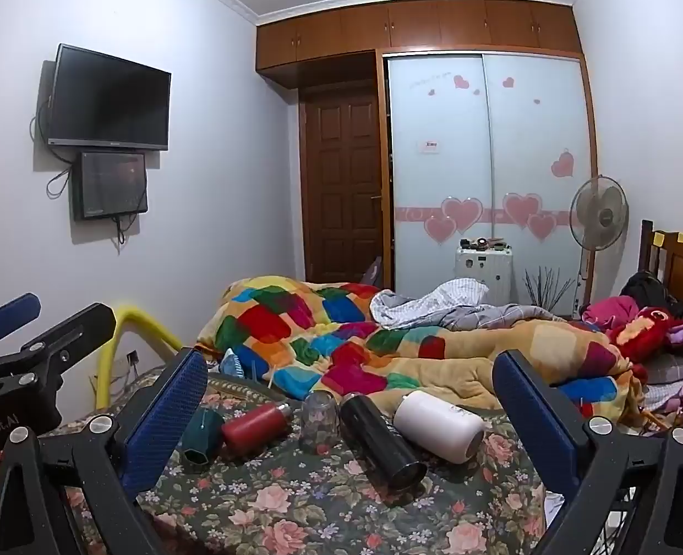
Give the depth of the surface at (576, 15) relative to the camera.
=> Depth: 1.5m.
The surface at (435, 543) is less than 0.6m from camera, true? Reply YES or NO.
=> YES
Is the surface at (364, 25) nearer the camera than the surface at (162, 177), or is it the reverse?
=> I'd say the surface at (162, 177).
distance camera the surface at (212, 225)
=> Close to 2.1m.
